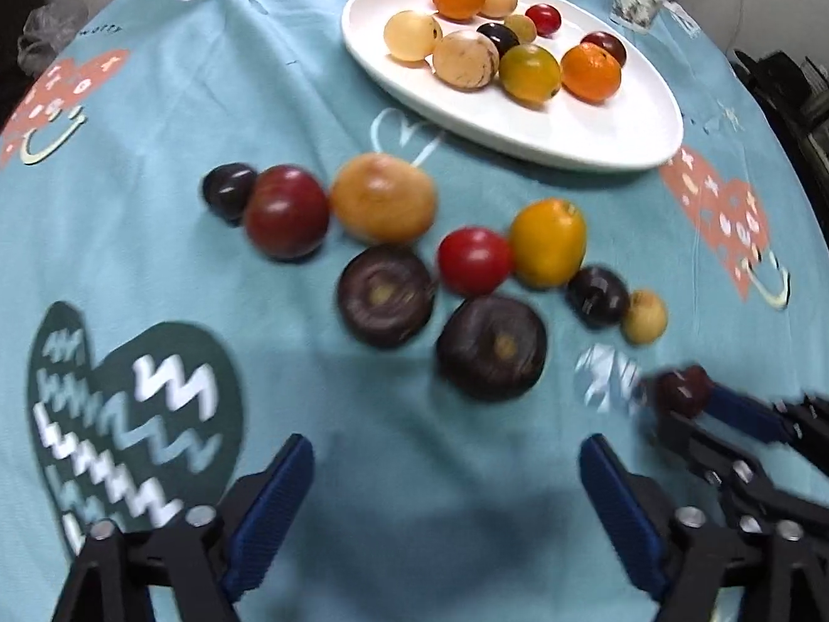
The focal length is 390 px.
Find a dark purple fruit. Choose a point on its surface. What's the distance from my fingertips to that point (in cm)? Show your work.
Where the fingertips would meet: pixel (445, 433), depth ≈ 13.1 cm
Dark purple fruit: pixel (493, 344), depth ≈ 14.6 cm
Ahead = object depth − fingertip depth = 14.6 − 13.1 = 1.5 cm
Right of the fingertips ≈ 1.8 cm
Down from the fingertips ≈ -3.0 cm
Distance = √(ahead² + right² + down²) = √(1.5² + 1.8² + (-3.0)²) = 3.8 cm
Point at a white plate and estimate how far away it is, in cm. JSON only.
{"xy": [636, 131], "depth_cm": 22.9}
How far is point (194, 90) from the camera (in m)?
0.172
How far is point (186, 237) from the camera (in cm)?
14.8
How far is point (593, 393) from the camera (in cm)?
17.2
